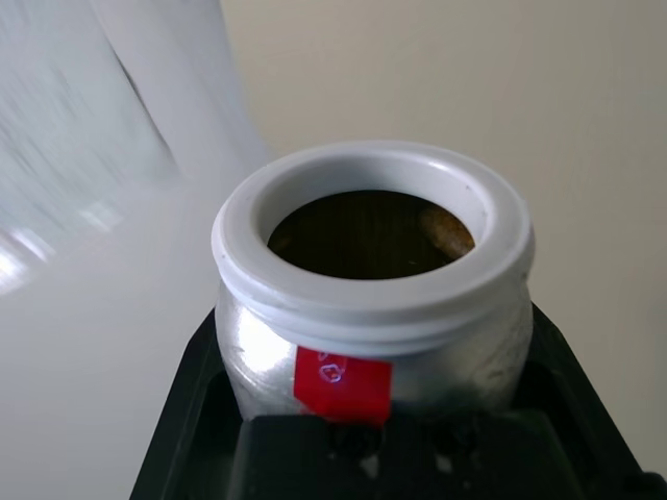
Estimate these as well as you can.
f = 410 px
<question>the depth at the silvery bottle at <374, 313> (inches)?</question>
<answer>around 2.2 inches</answer>
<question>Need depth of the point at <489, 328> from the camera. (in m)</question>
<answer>around 0.065 metres</answer>
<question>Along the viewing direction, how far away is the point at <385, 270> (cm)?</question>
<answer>around 10.0 centimetres</answer>
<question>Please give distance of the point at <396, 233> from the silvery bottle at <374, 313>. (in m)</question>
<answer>around 0.042 metres</answer>
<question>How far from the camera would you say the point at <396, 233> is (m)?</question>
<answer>around 0.095 metres</answer>
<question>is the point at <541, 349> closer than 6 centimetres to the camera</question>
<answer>no</answer>
